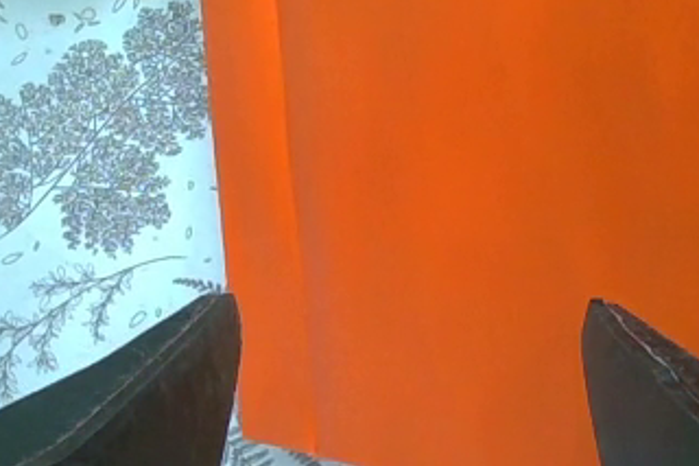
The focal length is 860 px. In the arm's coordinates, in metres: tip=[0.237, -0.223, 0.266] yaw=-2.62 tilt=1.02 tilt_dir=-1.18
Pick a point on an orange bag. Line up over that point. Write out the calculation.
Orange bag: at (558, 42)
Going straight down, the gripper lands at: (303, 325)
Error right in the image ≈ 0.041 m
Error up in the image ≈ 0.063 m
Image right, in the arm's axes = (cos(yaw), sin(yaw)) = (cos(-2.62), sin(-2.62)) = (-0.867, -0.498)
Image up, in the arm's axes = (-sin(yaw), cos(yaw)) = (0.498, -0.867)
Move = error right · image right + error up · image up = 0.041 · (-0.867, -0.498) + 0.063 · (0.498, -0.867) = (-0.004, -0.075) m
Target = tip + move = (0.237, -0.223) + (-0.004, -0.075) = (0.233, -0.298) m
Distance to move = √((-0.004)² + (-0.075)²) = 0.075 m
Lined up already (within 0.02 m)? 0.075 ≥ 0.02, so no
